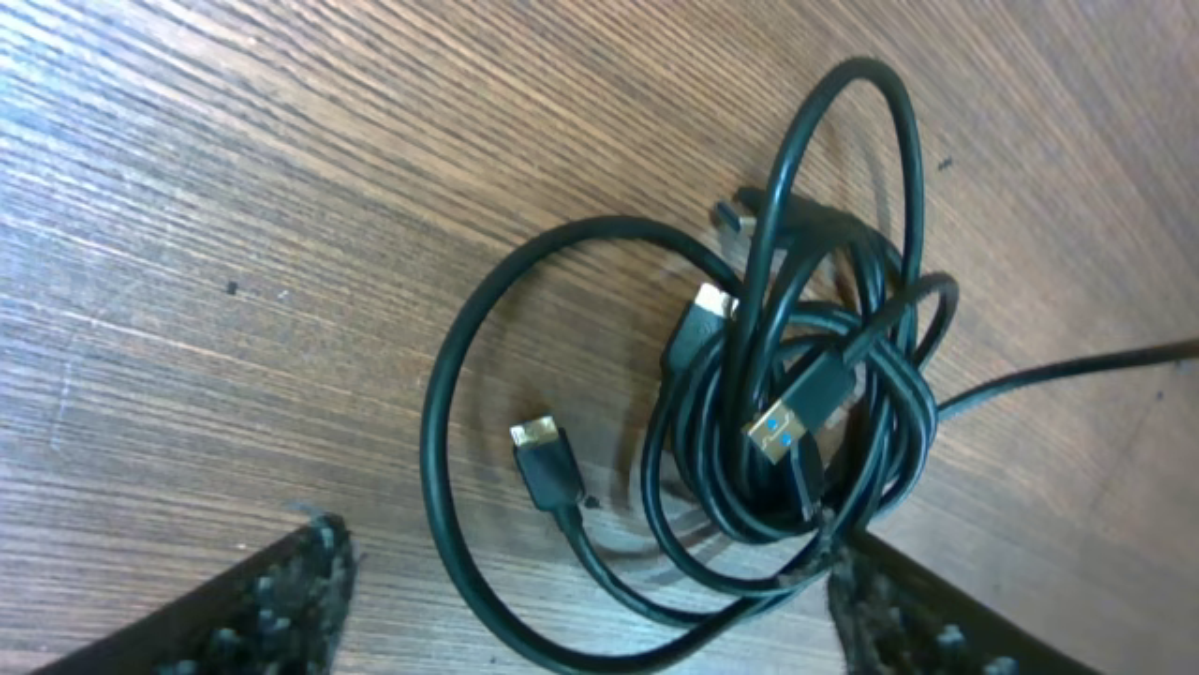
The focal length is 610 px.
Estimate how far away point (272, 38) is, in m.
0.124
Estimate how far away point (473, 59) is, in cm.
14.1
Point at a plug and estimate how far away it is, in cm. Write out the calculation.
Location: (544, 450)
Edges: (531, 421), (563, 507)
Apparent size = sqrt((563 - 531)^2 + (507 - 421)^2) = 92 px
Physical size ≈ 2.5 cm
Depth = focal length * physical size / apparent size = 610 * 2.5 / 92 = 16.6 cm
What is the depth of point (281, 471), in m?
0.145
